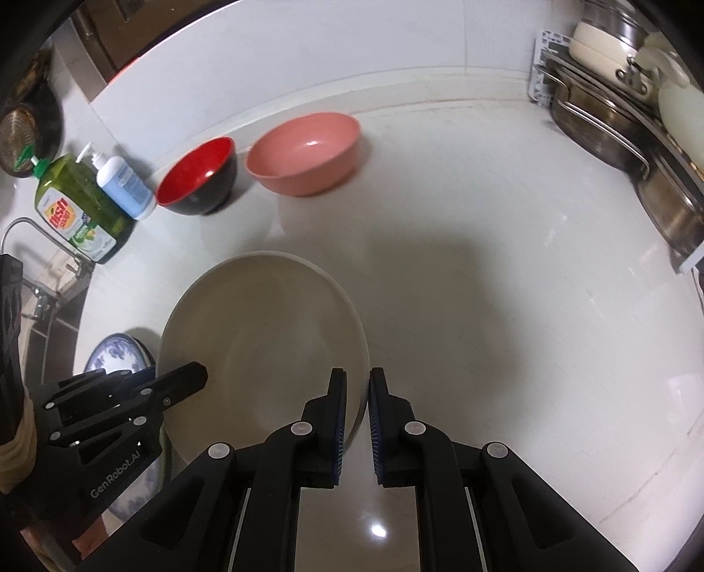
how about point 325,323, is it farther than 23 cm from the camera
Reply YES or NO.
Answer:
NO.
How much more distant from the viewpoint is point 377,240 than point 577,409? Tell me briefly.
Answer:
Close to 8.9 cm.
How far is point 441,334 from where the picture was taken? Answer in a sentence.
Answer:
I'd say 18.4 cm.
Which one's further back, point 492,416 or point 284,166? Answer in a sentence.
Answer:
Point 284,166, it's more distant.
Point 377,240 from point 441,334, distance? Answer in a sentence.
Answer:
They're about 9.6 cm apart.
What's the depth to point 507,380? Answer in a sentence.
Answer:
The depth is 16.1 cm.
